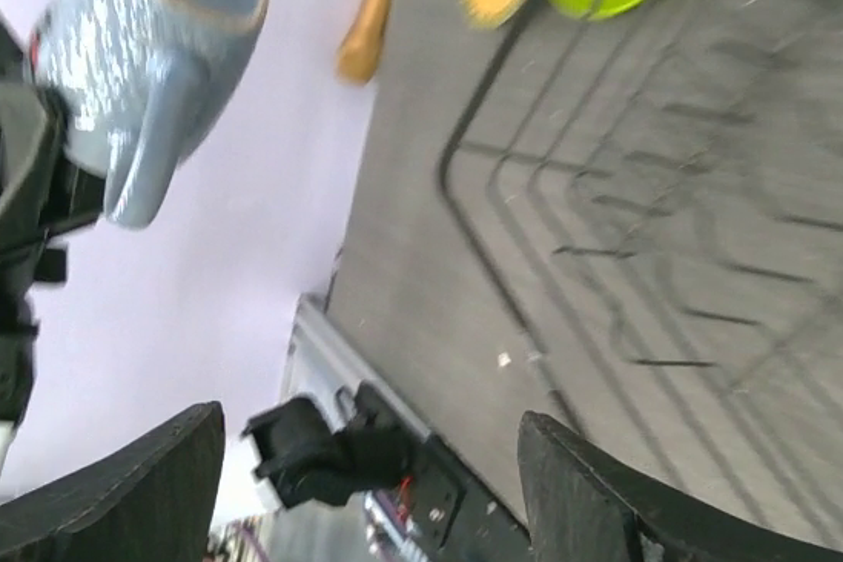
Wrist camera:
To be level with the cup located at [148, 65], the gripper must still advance 11.6 centimetres.
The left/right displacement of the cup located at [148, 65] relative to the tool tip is 7.0 centimetres left.
